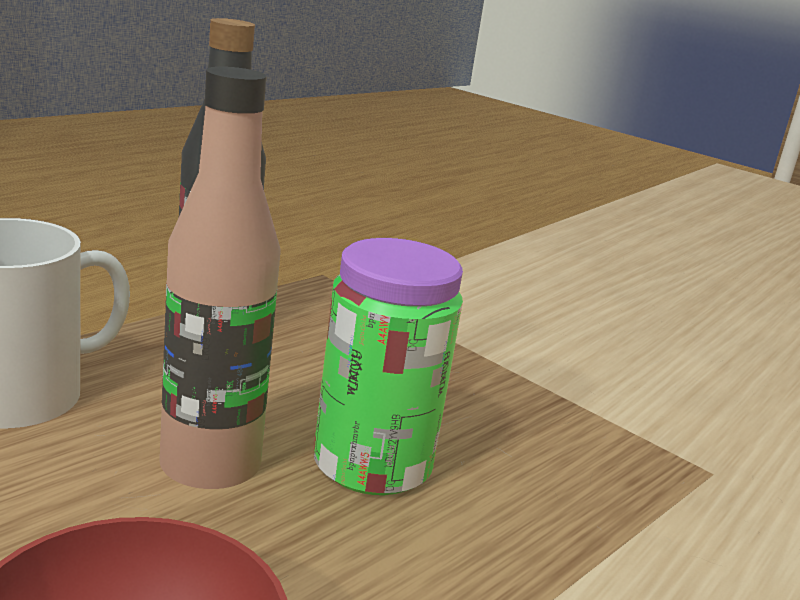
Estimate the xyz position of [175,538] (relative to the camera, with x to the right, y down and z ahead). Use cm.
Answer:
(-10.4, 11.0, 42.4)

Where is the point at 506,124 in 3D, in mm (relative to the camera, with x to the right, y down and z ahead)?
(560, -922, 4824)

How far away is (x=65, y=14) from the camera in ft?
11.851

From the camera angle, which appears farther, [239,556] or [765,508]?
[765,508]

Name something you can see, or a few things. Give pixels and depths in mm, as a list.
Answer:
- jar (387, 364): 501 mm
- mug (46, 319): 539 mm

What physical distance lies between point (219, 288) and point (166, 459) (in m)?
0.119

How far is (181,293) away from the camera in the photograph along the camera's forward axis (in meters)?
0.483

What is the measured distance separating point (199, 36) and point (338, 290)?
3897mm

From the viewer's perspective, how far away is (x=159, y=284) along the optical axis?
2355 millimetres

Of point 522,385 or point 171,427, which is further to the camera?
point 522,385

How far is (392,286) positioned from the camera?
0.487 m

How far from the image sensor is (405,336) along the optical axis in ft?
1.624

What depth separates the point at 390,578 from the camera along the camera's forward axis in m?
0.477

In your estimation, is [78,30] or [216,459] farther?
[78,30]

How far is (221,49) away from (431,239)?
7.743 feet

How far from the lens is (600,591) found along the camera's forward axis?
0.491 m

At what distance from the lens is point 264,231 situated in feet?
1.585

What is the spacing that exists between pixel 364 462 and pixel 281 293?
0.971ft
